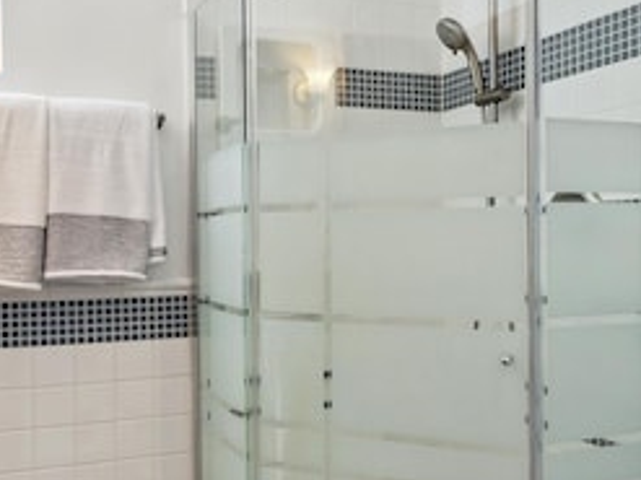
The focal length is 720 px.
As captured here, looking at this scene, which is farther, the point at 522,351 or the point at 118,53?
the point at 118,53

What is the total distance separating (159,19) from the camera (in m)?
2.06

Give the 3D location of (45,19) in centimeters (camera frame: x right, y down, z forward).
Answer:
(-77, -61, 193)

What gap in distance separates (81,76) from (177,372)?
2.93 feet

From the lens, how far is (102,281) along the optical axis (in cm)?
192

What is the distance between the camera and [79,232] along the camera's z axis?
1839 mm

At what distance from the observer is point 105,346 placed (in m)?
1.98

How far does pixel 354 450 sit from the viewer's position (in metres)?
1.75

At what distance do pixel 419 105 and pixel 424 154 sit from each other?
0.66 ft

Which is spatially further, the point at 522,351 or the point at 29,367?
the point at 29,367

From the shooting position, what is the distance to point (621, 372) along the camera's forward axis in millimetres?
1690

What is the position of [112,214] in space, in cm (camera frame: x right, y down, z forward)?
(-56, -7, 187)

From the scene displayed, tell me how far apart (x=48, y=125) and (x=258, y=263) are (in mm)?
660

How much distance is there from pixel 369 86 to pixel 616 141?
58 cm

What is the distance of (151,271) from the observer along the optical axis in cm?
206

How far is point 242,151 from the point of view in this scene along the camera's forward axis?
1844 millimetres

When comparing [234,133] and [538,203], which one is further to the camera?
[234,133]

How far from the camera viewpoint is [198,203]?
2.10m

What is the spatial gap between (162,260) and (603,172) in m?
1.13

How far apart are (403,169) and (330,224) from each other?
0.21 metres

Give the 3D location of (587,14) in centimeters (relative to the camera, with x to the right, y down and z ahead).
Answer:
(59, -51, 173)
